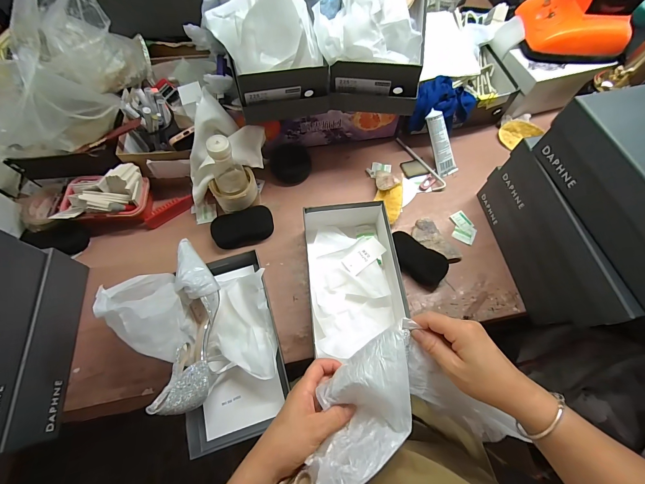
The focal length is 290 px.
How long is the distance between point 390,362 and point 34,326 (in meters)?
0.541

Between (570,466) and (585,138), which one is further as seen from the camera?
(585,138)

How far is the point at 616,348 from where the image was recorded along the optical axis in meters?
0.702

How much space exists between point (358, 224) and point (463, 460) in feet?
1.384

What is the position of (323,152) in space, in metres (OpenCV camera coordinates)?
(0.002, -0.216, 0.710)

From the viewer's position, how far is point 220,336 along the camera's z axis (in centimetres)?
50.9

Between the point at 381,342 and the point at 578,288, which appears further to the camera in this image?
the point at 578,288

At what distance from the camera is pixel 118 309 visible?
0.412 metres

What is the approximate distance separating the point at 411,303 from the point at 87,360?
603mm

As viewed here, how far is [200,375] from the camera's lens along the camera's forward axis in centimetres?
43.8

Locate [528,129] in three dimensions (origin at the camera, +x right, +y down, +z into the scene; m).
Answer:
(0.489, -0.266, 0.699)

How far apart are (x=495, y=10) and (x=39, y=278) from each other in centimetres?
123.5

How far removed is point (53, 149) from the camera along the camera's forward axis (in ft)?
2.032

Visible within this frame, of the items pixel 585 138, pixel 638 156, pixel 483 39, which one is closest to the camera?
pixel 638 156

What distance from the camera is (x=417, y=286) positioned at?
1.884 ft

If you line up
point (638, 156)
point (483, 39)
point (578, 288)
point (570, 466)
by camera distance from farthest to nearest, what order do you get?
1. point (483, 39)
2. point (578, 288)
3. point (638, 156)
4. point (570, 466)

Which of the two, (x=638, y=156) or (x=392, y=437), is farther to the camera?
(x=638, y=156)

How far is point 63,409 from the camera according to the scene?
488mm

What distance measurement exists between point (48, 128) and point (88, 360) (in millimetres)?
425

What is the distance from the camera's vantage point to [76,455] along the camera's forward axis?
3.278 ft

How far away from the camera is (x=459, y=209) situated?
651mm

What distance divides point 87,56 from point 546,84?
96.8 cm

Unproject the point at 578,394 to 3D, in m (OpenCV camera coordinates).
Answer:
(0.533, 0.317, 0.613)
